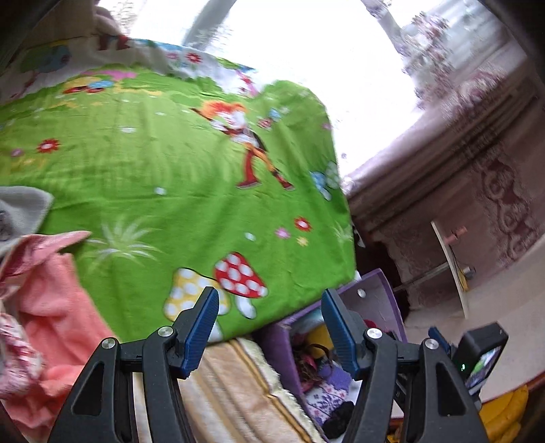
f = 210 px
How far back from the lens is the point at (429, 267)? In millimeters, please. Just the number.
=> 1363
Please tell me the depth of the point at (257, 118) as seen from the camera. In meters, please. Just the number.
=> 0.414
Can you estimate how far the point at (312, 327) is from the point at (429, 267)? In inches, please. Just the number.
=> 67.1
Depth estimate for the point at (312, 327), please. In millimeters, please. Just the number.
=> 249
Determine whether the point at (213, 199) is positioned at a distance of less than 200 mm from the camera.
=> no
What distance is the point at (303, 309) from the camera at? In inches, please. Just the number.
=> 9.7
